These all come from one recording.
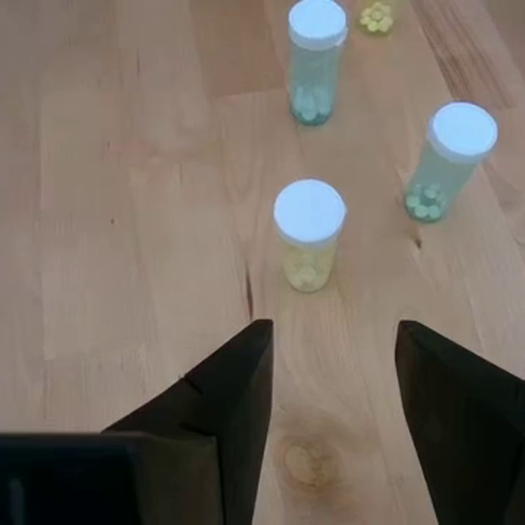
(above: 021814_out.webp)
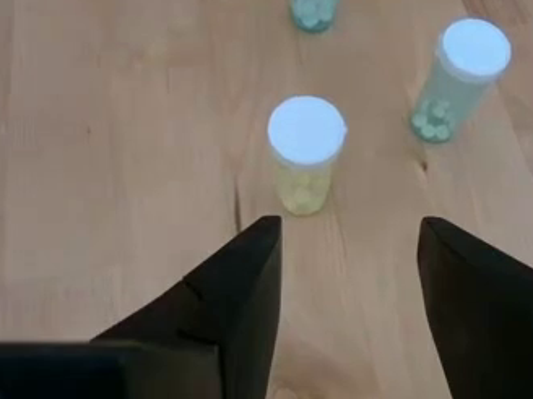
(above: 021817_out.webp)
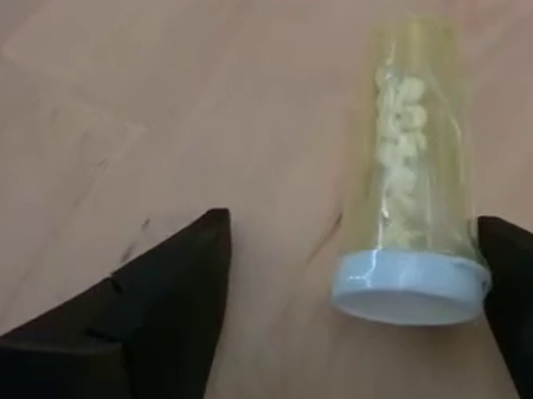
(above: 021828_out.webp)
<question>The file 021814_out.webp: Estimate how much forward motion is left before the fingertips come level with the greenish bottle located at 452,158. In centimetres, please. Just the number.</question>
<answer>10.4</answer>
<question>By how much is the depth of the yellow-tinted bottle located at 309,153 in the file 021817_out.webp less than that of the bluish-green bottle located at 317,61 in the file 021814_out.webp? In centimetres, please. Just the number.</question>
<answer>5.0</answer>
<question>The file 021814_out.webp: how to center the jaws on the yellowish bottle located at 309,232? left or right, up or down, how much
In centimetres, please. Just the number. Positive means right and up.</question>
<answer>-0.3, 0.7</answer>
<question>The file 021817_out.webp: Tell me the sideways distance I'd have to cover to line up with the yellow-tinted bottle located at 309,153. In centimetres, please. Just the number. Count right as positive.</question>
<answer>-0.8</answer>
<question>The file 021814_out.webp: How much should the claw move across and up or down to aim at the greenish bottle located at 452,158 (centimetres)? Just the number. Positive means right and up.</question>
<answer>5.7, 3.1</answer>
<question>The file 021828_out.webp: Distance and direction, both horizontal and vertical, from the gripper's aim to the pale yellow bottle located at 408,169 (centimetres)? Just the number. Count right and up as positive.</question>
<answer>1.0, 2.0</answer>
